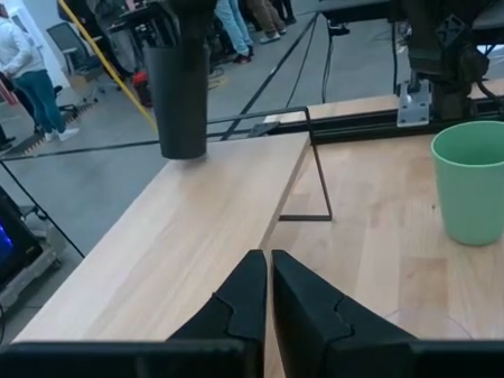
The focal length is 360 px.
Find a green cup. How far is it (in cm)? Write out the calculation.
Pixel: (479, 149)
Opposite edges: (482, 121), (482, 245)
Size in the image = 245 - 121 = 124 px
True size ≈ 13.7 cm
Distance from the camera = focal length · true size / size in the image = 360 · 13.7 / 124 = 39.8 cm
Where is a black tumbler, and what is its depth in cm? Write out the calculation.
Pixel: (178, 63)
Opposite edges: (176, 46), (176, 159)
Size in the image = 159 - 46 = 113 px
True size ≈ 12.7 cm
Distance from the camera = focal length · true size / size in the image = 360 · 12.7 / 113 = 40.5 cm
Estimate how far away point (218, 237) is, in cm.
34.3
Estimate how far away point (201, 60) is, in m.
0.394
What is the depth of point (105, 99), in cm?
510.2
